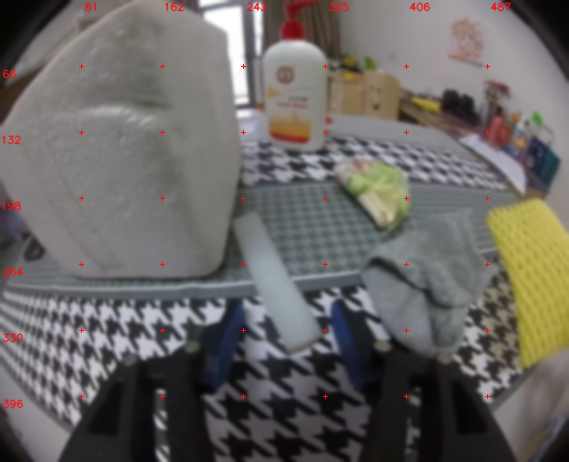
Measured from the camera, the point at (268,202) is 19.8 cm away.
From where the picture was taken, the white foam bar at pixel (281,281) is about 13.4 cm away.
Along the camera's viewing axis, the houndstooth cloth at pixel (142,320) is 12.3 cm out.
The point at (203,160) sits 10.8 cm from the camera.
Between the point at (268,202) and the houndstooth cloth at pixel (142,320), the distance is 14.5 cm.
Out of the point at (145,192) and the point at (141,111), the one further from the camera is the point at (145,192).
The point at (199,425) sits 4.3 cm from the camera.
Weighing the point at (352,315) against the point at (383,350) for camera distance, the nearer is the point at (383,350).
